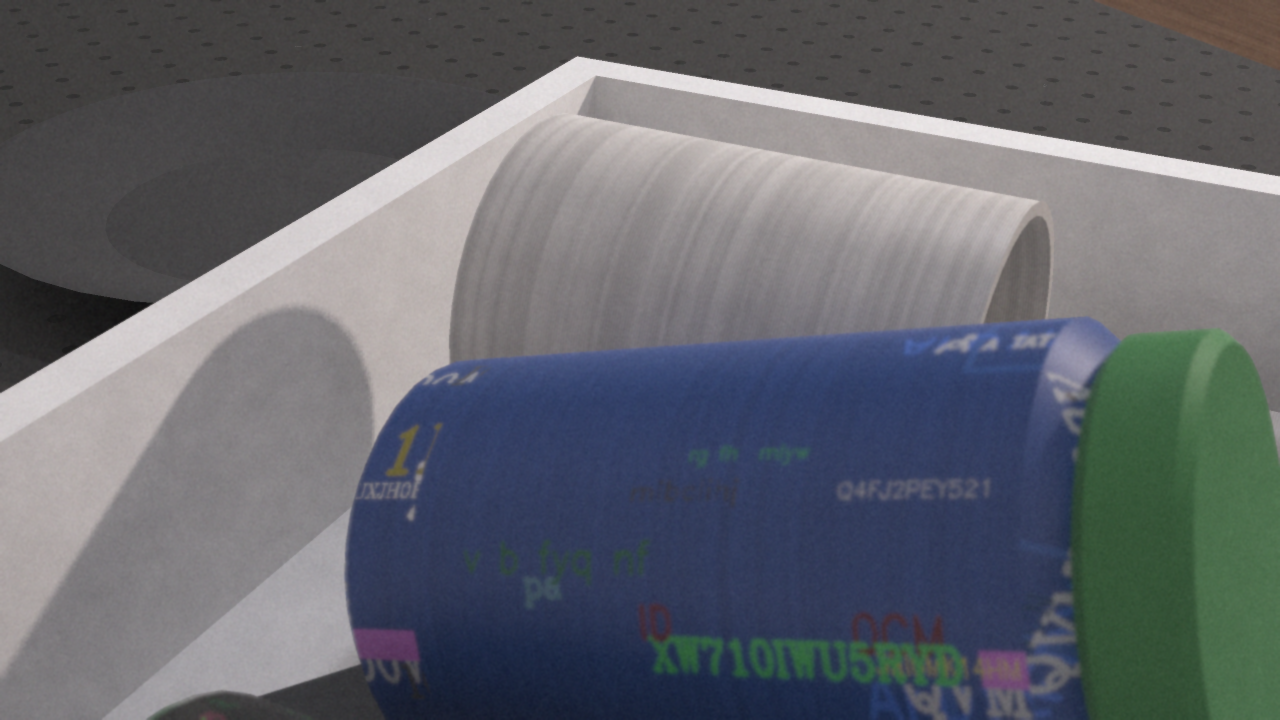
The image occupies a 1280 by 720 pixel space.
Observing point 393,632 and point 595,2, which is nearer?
point 393,632

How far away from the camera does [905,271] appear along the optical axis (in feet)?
1.032

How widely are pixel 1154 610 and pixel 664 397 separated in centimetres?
7.8

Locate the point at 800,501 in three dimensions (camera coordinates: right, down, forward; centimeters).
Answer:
(2.2, 1.9, 22.2)

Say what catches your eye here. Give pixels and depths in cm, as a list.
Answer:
- jar [828,531]: 21.8 cm

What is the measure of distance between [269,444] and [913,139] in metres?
0.188

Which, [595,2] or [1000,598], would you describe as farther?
[595,2]

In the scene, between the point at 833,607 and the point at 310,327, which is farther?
the point at 310,327

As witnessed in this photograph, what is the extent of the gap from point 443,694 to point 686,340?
0.098 m

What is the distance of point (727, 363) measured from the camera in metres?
0.247

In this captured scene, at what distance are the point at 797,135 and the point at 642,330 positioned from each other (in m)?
0.143

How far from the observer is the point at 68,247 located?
0.519 m

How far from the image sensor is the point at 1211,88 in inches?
27.77

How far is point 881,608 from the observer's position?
8.41 inches

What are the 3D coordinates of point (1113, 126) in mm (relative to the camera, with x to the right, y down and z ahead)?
(190, -94, 662)

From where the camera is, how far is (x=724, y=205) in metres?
0.333

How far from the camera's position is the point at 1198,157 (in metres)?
0.633

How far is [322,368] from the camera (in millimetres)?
380
